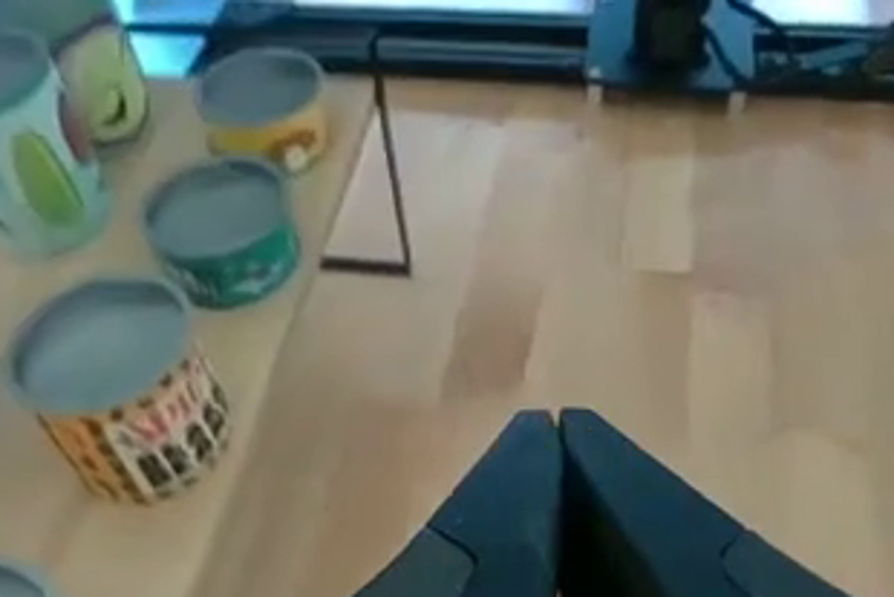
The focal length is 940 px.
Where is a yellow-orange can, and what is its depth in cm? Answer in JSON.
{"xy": [263, 85], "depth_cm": 46.2}
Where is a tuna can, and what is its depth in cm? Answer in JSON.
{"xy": [116, 382], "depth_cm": 31.2}
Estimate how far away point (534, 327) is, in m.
0.58
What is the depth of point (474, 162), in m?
0.69
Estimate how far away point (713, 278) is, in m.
0.59
